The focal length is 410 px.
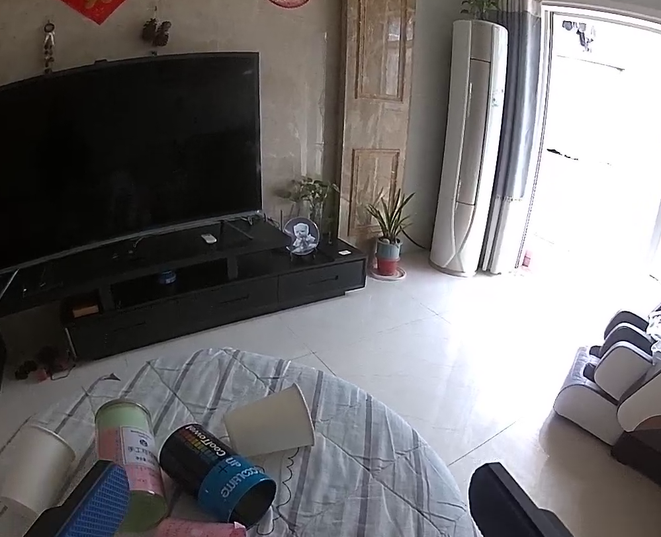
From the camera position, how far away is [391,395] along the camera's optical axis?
1.561 metres

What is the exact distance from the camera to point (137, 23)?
150.6 centimetres

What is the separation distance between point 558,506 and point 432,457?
3.539 feet

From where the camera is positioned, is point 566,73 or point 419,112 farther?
point 566,73

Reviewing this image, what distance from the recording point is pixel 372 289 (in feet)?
7.909

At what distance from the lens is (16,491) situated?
0.867 ft

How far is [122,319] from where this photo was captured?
1609mm

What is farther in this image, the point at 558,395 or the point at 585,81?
the point at 585,81

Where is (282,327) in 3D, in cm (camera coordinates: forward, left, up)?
(195.7, 23.1, -28.6)

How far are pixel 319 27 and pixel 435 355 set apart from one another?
185.1cm

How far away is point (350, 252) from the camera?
2263mm

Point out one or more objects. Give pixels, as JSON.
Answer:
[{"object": "green-and-pink canister", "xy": [129, 460]}]

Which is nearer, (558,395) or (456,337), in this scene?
(558,395)

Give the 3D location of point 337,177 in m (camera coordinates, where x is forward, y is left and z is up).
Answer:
(2.395, -0.048, 0.544)

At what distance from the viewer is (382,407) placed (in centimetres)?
50.0

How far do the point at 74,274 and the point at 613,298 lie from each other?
137.57 inches

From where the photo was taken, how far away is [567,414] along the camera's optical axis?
4.699ft

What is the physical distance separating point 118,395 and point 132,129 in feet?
4.766
